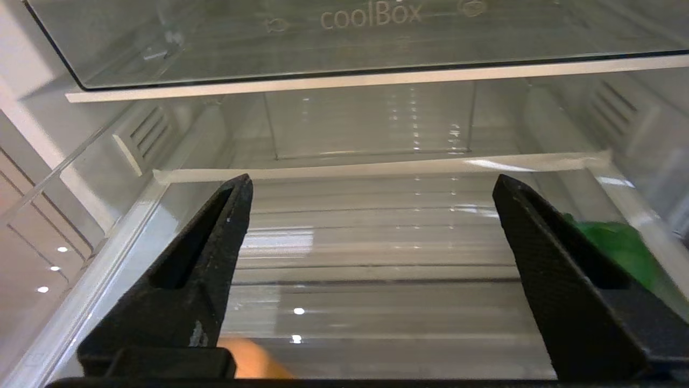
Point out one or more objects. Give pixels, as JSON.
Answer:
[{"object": "ribbed floor", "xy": [377, 254]}]

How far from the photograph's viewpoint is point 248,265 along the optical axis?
0.367 meters
